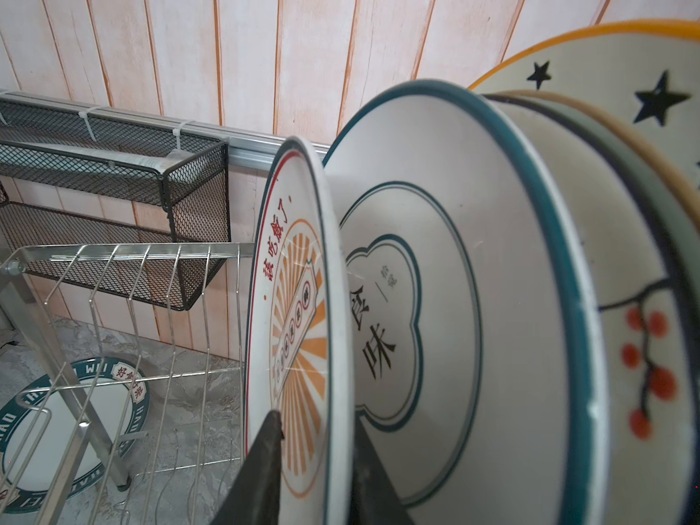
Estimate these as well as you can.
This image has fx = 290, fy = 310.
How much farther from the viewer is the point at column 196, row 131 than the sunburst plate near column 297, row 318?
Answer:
about 0.164 m
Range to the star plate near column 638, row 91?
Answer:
about 0.111 m
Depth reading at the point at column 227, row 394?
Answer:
about 0.478 m
